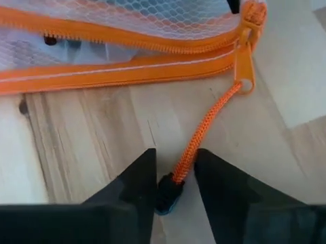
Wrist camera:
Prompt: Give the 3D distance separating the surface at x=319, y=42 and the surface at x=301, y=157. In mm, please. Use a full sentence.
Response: From the surface at x=319, y=42 to the surface at x=301, y=157 it is 54 millimeters.

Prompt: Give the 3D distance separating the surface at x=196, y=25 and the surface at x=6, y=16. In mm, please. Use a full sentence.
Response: From the surface at x=196, y=25 to the surface at x=6, y=16 it is 86 millimeters.

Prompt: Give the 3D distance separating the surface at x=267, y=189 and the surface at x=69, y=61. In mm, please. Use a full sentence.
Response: From the surface at x=267, y=189 to the surface at x=69, y=61 it is 104 millimeters.

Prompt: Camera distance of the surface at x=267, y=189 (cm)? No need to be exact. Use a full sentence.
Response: The surface at x=267, y=189 appears at a camera distance of 7 centimeters.

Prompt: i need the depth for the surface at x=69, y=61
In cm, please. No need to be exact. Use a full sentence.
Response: From where the picture was taken, the surface at x=69, y=61 is about 11 centimeters away.

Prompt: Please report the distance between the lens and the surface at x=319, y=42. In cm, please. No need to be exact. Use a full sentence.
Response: Seen from the camera, the surface at x=319, y=42 lies at a depth of 10 centimeters.

